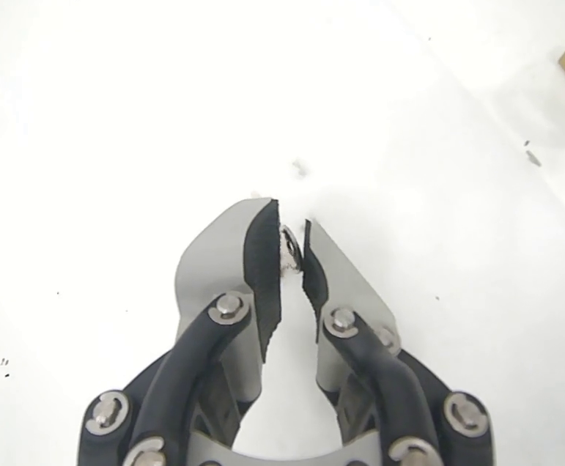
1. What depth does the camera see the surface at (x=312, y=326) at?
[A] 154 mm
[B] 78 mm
A
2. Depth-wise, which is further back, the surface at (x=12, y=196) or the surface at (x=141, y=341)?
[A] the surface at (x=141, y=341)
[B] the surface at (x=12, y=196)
B
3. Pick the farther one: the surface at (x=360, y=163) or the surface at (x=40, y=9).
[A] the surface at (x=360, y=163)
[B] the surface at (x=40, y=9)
B
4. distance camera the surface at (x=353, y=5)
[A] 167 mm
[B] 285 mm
A
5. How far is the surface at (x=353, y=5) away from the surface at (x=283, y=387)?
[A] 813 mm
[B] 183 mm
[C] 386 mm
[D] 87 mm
B
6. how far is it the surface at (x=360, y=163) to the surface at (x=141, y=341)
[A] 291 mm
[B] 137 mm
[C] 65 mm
B
